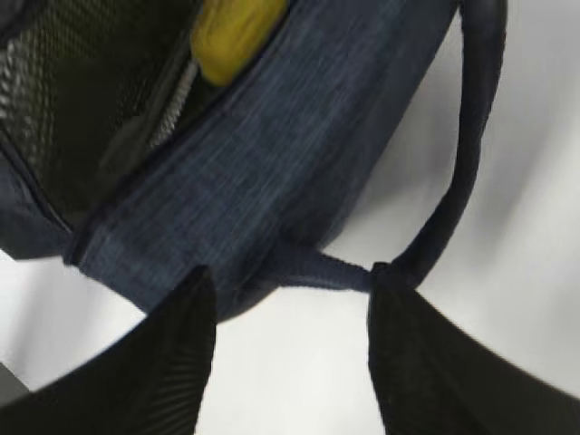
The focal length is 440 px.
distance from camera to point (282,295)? 31.7 centimetres
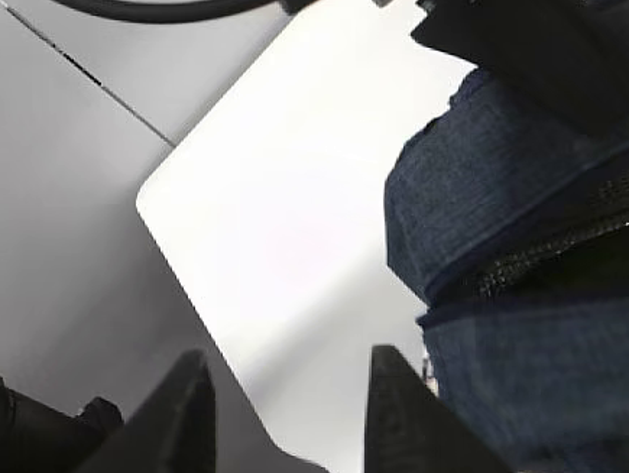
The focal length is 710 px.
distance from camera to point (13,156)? 73.4 centimetres
